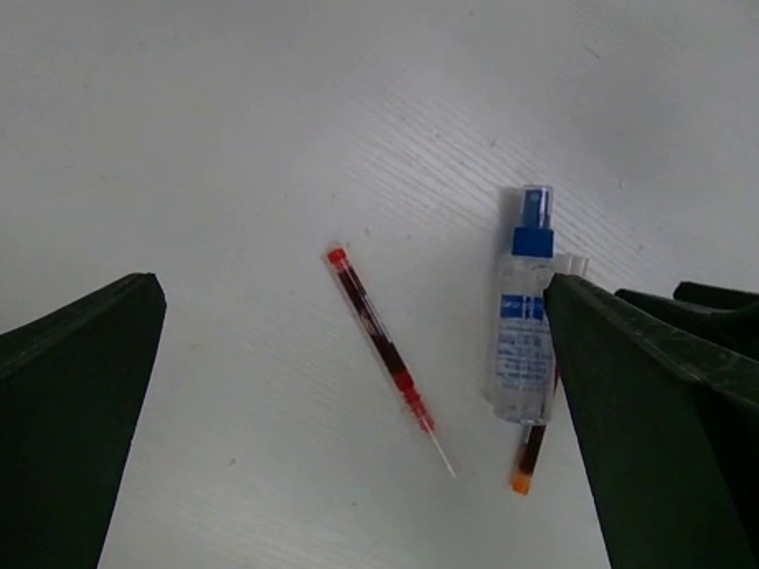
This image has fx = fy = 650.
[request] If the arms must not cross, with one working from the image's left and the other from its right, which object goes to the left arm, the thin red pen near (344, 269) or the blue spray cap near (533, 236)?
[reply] the thin red pen
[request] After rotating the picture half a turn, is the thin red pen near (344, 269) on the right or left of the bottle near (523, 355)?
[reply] right
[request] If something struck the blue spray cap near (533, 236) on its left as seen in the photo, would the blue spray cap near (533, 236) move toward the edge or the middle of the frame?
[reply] the edge
